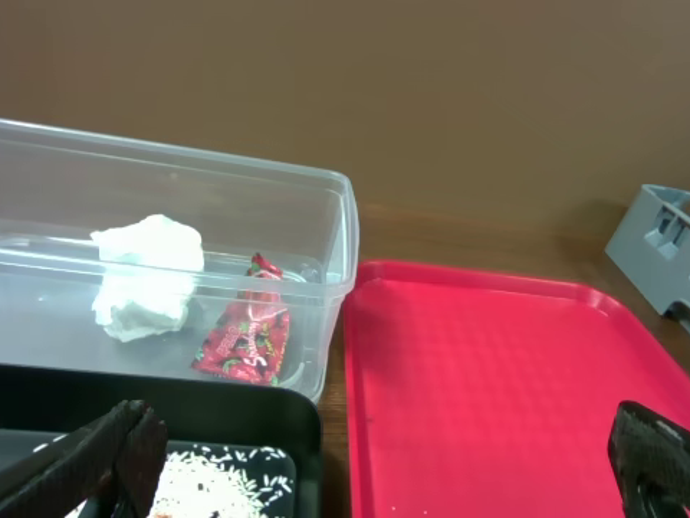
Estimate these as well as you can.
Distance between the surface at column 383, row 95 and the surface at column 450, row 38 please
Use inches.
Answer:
4.0 in
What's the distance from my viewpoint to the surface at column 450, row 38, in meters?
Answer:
0.526 m
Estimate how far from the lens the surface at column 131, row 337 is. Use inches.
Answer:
13.2 in
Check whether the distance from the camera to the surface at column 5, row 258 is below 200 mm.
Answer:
No
